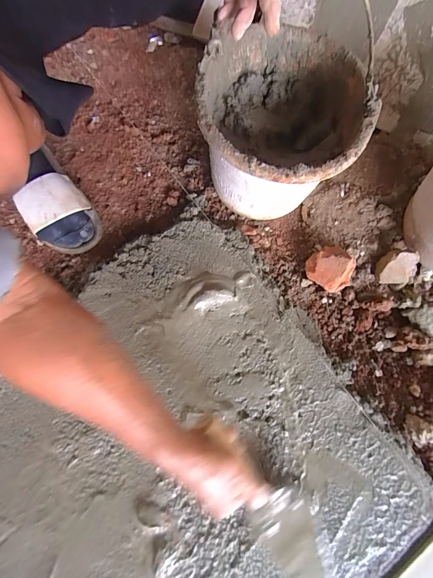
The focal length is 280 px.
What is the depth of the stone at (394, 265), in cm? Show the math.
Opposite edges: (375, 267), (416, 267)
Real span ≈ 7.5 cm
Span in pixels = 416 − 375 = 41 px
Distance from the camera = focal length × real span / span in pixels = 280 × 7.5 / 41 = 51.2 cm
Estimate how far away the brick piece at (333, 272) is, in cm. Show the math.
Opposite edges: (311, 255), (349, 282)
Real span ≈ 8.7 cm
Span in pixels = √((349 − 311)² + (282 − 255)²) = 47 px
Distance from the camera = focal length × real span / span in pixels = 280 × 8.7 / 47 = 51.8 cm
